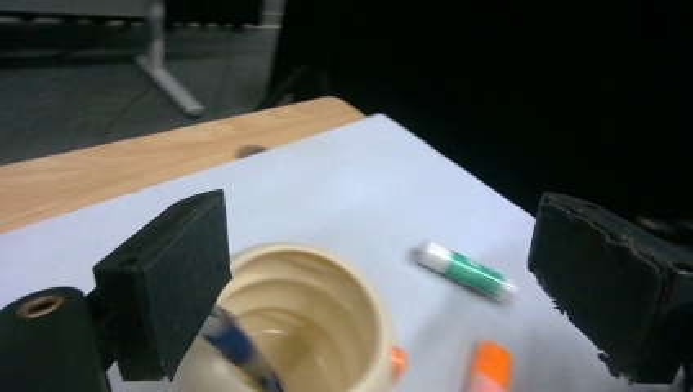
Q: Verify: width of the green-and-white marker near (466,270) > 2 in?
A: nope
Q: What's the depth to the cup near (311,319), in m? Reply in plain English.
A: From the viewpoint of this photo, the cup near (311,319) is 0.23 m away.
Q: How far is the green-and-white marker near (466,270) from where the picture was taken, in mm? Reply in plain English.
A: In this image, the depth of the green-and-white marker near (466,270) is roughly 344 mm.
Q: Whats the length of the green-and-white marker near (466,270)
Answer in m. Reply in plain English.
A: From one end to the other, the green-and-white marker near (466,270) is roughly 0.10 m.
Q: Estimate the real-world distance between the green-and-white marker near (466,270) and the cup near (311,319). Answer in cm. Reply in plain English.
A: Between the green-and-white marker near (466,270) and the cup near (311,319), the distance is 18 cm.
